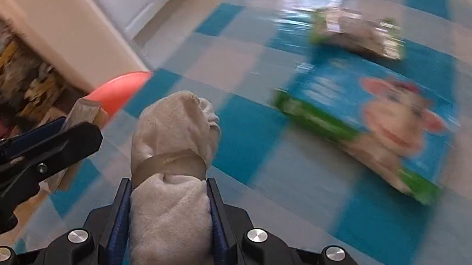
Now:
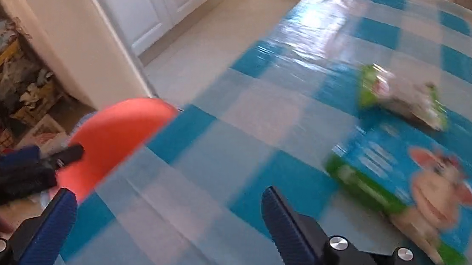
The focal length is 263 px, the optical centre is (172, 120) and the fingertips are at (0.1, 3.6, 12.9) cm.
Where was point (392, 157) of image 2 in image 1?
[341, 88]
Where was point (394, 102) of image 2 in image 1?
[340, 37]
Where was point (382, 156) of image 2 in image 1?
[330, 87]
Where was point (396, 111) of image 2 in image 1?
[344, 45]
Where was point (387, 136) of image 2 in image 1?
[335, 70]
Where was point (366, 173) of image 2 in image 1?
[312, 103]
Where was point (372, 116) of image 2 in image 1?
[321, 53]
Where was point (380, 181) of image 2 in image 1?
[327, 110]
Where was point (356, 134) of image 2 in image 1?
[303, 71]
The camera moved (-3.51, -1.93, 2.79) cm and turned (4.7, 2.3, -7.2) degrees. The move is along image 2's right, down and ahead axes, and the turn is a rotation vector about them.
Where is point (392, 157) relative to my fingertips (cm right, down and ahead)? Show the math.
In image 1: (341, 88)
Lens distortion: too large to triangulate
Depth ≈ 12.3 cm
Right of the camera ≈ 14.2 cm
Down from the camera ≈ 2.4 cm
Offset = (right, down, depth) - fingertips = (14.2, 2.4, 12.3) - (0.1, 3.6, 12.9) = (14.1, -1.2, -0.6) cm
If I closed now, would that point be between the fingertips? no
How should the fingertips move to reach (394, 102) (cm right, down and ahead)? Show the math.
In image 1: (340, 37)
Lens distortion: too large to triangulate
Depth ≈ 13.8 cm
Right of the camera ≈ 16.0 cm
Down from the camera ≈ -1.3 cm
Offset = (right, down, depth) - fingertips = (16.0, -1.3, 13.8) - (0.1, 3.6, 12.9) = (15.9, -4.9, 0.9) cm
If I closed now, would that point be between the fingertips? no
